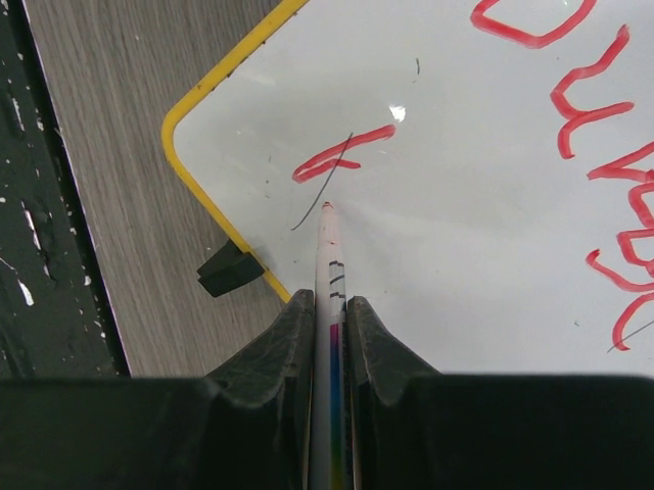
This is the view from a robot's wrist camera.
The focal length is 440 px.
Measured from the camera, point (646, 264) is 15.6 cm away.
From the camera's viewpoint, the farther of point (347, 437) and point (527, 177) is point (527, 177).
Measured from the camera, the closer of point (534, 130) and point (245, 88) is point (534, 130).
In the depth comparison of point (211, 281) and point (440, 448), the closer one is point (440, 448).
